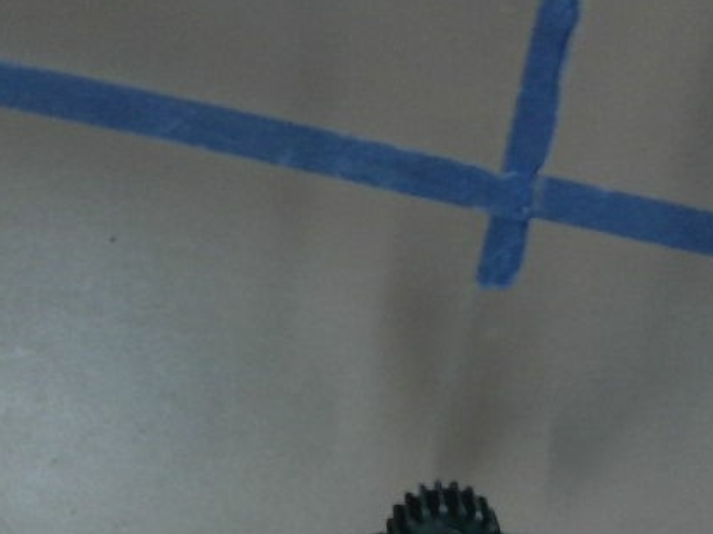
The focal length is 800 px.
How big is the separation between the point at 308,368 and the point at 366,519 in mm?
40

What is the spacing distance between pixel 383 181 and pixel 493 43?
1.52 inches

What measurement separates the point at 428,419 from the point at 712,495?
0.240 ft

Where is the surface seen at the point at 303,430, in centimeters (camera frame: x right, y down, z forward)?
(-1.3, 3.9, 18.9)

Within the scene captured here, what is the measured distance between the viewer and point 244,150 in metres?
0.18

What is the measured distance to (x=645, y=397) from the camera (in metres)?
0.19

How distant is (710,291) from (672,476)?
0.152 ft

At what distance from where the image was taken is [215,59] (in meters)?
0.18

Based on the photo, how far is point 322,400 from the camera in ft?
0.62

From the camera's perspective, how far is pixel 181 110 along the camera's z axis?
18.0cm

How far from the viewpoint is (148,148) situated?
0.18 meters

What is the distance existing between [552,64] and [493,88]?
0.046 ft

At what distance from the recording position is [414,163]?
18.1cm

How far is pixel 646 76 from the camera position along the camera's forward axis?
17.9 cm

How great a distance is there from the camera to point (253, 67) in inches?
7.05

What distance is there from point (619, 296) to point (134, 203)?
113 mm

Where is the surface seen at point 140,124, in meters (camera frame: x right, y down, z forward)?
(-0.048, -0.032, 0.181)

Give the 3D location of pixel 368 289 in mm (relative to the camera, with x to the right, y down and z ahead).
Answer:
(3, 5, 185)
